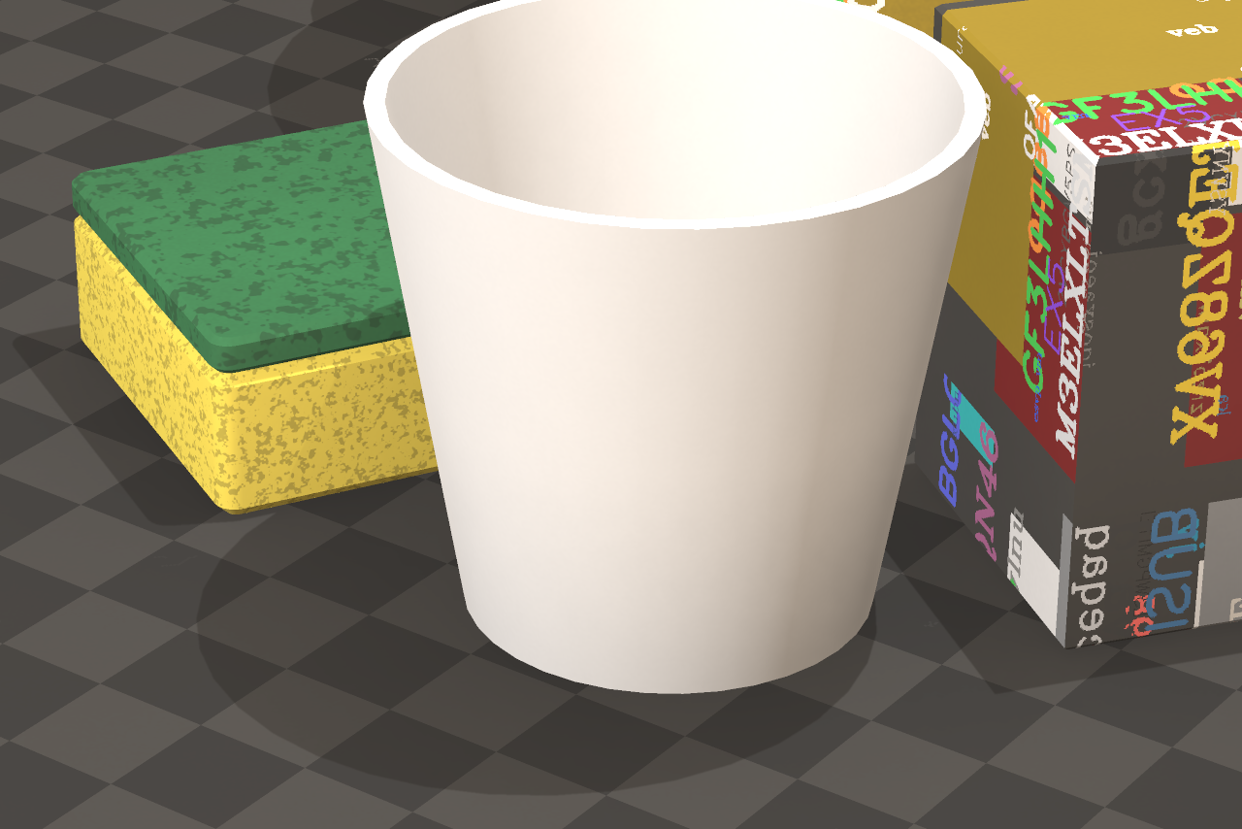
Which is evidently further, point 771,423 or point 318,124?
point 318,124

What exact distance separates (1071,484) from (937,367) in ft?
0.168

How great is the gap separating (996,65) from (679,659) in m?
0.097

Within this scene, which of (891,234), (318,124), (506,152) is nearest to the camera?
(891,234)

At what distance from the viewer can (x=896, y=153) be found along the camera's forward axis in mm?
613

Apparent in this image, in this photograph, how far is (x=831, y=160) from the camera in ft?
2.047

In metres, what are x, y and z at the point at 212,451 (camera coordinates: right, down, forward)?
(-0.062, 0.006, 0.639)

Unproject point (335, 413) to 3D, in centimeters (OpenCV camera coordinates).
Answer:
(-4.4, 0.0, 64.2)

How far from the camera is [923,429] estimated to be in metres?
0.652

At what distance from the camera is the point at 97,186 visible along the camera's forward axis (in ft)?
2.220

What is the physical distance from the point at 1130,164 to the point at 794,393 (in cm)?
5.6

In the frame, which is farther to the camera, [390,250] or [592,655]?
[390,250]

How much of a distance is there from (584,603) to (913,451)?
9.1 centimetres

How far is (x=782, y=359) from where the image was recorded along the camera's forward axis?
56.6 cm

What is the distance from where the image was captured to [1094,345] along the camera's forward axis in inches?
23.03

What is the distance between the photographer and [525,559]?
1.945 ft

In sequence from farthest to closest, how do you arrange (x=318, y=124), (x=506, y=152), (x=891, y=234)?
(x=318, y=124)
(x=506, y=152)
(x=891, y=234)

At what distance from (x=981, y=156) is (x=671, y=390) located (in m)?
0.073

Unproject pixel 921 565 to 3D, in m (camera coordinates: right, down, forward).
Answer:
(0.045, 0.023, 0.632)

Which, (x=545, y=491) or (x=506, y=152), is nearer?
(x=545, y=491)

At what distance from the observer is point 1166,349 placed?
58.9cm

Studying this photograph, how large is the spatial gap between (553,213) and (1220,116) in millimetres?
99

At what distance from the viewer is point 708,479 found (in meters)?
0.576
